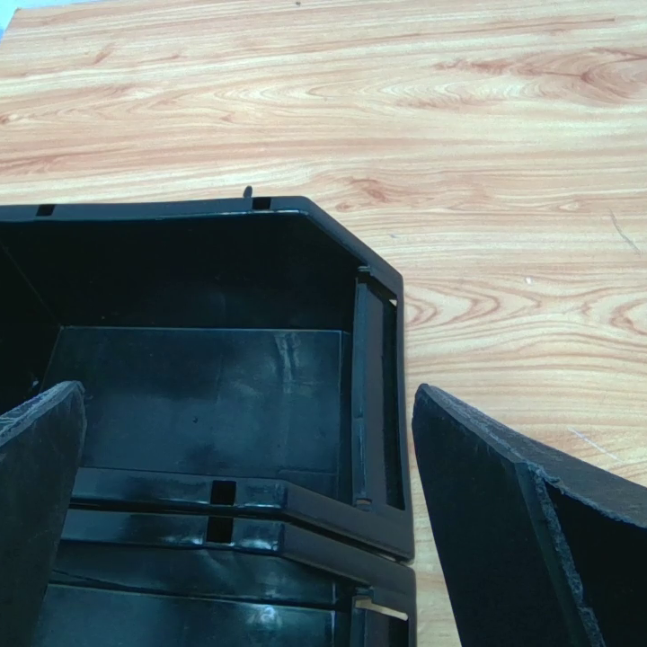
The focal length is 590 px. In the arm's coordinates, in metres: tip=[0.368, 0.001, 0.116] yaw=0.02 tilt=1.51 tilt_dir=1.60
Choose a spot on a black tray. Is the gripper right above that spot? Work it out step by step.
Black tray: pixel (167, 580)
Where the gripper would land: (286, 527)
Gap right in the picture ≈ -0.040 m
Gap up in the picture ≈ -0.024 m
Picture right, in the arm's axes = (cos(yaw), sin(yaw)) = (cos(0.02), sin(0.02)) = (1.000, 0.020)
Picture up, in the arm's axes = (-sin(yaw), cos(yaw)) = (-0.020, 1.000)
Move = gap right × picture right + gap up × picture up = -0.040 × (1.000, 0.020) + (-0.024) × (-0.020, 1.000) = (-0.040, -0.025) m
Goal = tip + move = (0.368, 0.001) + (-0.040, -0.025) = (0.328, -0.024) m
Length of the move = √((-0.040)² + (-0.025)²) = 0.047 m
Lined up (within 0.02 m)? 0.047 ≥ 0.02, so no
